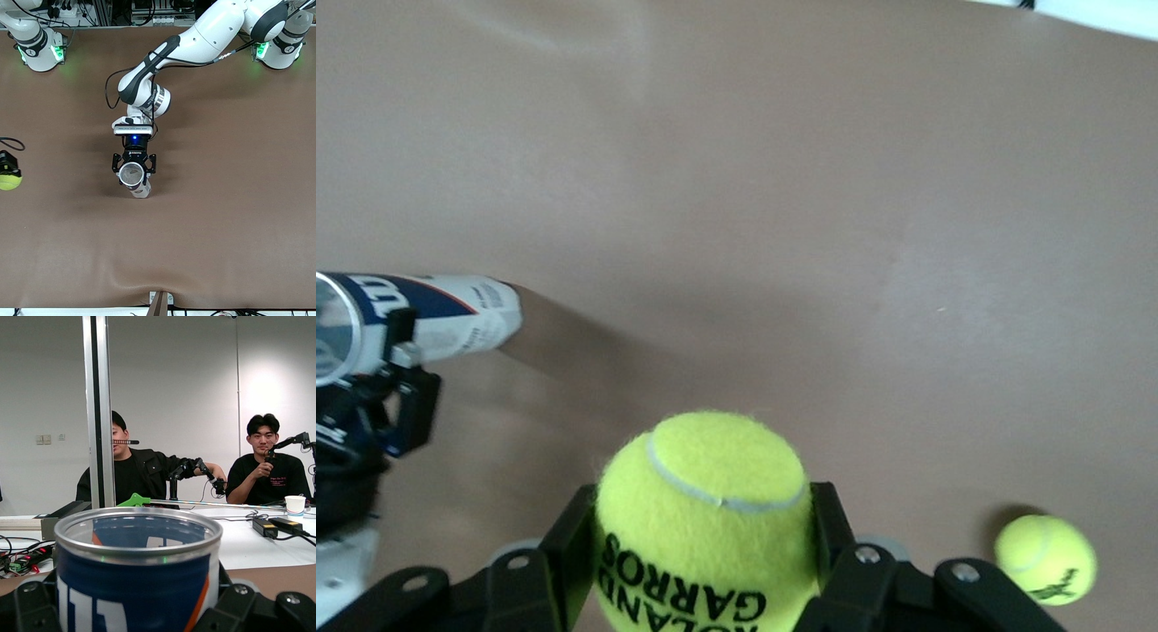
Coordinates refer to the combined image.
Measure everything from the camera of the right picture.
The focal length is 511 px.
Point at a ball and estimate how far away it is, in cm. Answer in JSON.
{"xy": [706, 520], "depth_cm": 11.8}
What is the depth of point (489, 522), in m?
0.553
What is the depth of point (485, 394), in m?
0.546
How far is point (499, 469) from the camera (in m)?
0.548
